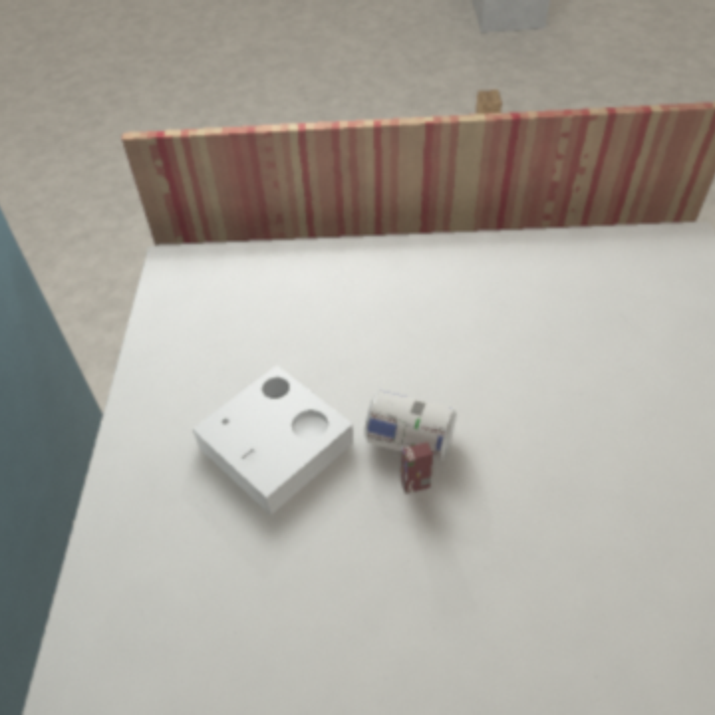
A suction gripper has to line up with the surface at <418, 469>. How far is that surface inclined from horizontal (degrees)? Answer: 89 deg
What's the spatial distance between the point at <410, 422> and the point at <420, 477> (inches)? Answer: 3 inches
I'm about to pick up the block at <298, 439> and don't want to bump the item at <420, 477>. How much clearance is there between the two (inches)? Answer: 4 inches
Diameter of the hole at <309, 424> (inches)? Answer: 2 inches
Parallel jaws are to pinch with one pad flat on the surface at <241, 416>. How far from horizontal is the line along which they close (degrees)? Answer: 90 deg
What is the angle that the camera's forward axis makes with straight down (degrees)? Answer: 41 deg
